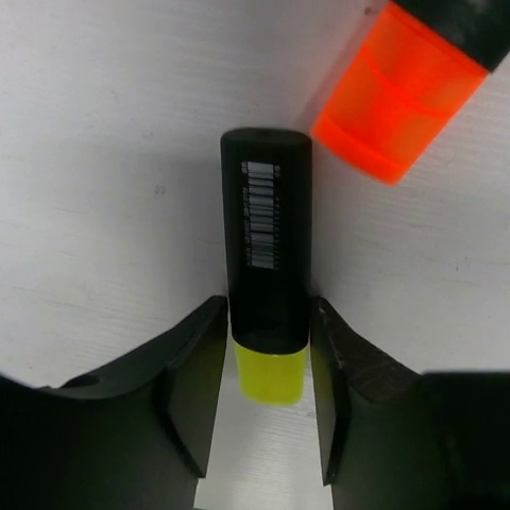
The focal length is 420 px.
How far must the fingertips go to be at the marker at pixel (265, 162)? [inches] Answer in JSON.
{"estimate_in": 2.3}
